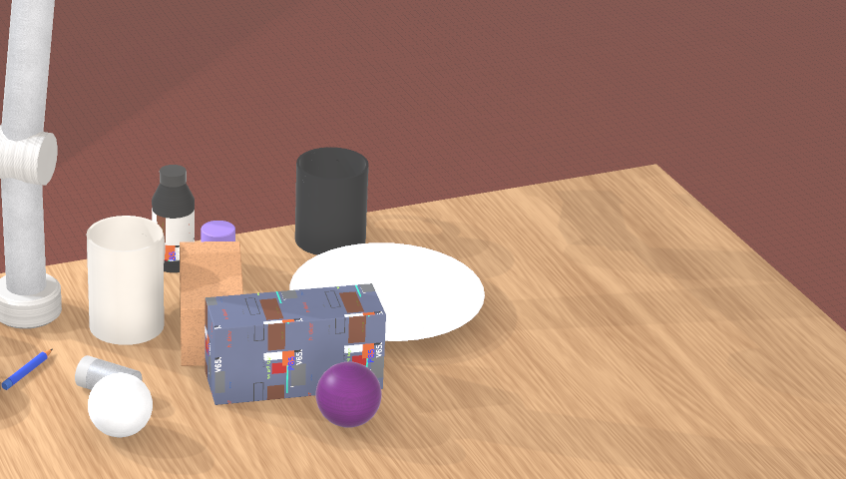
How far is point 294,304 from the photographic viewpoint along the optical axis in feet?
7.528

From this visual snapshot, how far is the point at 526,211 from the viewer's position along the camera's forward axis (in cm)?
269.4

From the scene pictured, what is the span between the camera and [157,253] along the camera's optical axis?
2357mm

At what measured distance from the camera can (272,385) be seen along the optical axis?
2295 mm

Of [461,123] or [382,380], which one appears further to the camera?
[461,123]

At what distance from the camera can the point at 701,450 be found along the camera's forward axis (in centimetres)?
225.8

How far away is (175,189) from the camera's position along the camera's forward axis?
8.149 feet

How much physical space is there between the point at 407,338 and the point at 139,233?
31.2cm

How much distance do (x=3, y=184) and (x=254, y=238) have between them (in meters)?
0.363

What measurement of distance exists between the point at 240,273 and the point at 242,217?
1.798 metres

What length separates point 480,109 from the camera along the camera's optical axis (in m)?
4.637

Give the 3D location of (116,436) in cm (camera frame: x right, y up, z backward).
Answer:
(-30.5, -19.6, -221.5)

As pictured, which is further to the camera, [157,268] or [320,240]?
[320,240]

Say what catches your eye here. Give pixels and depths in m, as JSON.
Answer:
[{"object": "box", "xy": [289, 340], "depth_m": 2.274}]

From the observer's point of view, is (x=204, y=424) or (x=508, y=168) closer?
(x=204, y=424)

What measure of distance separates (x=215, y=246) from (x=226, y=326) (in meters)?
0.205

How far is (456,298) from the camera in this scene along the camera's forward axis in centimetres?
248.2

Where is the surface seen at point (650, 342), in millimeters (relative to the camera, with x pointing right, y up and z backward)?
(250, -113, -2438)
